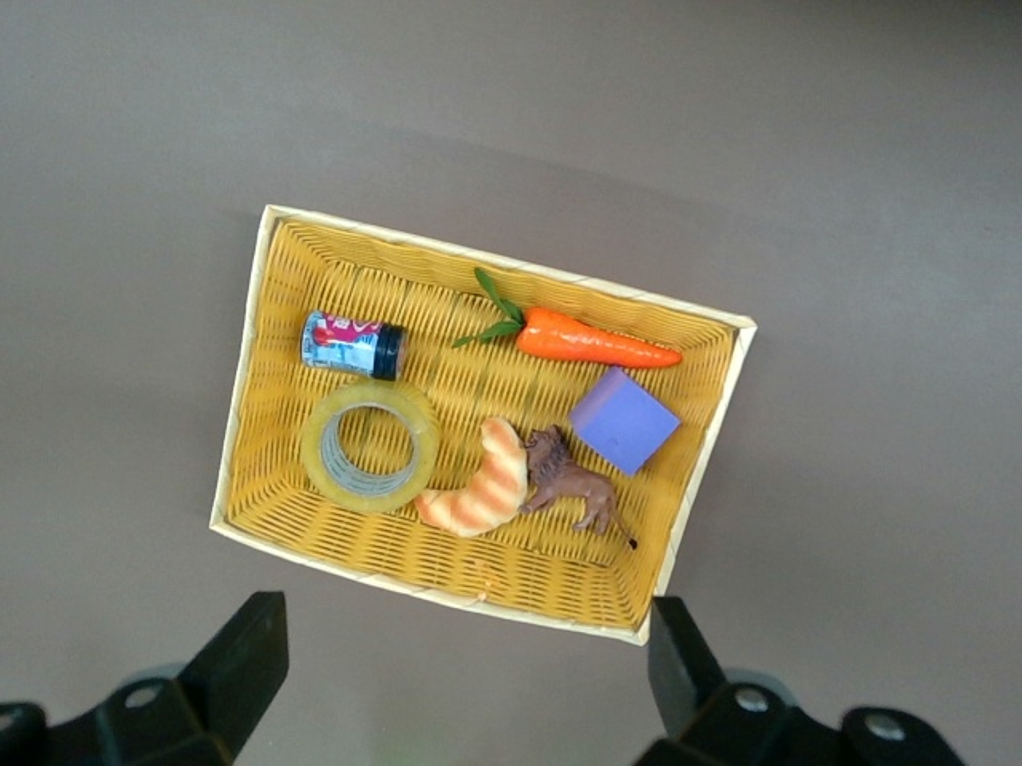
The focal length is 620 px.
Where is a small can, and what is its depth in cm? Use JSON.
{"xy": [345, 343], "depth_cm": 50.0}
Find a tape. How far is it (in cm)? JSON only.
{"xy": [360, 490], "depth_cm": 52.4}
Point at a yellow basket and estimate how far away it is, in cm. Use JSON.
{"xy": [545, 573], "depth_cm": 55.7}
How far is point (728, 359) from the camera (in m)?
0.487
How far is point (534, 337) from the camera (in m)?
0.510
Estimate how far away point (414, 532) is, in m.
0.565
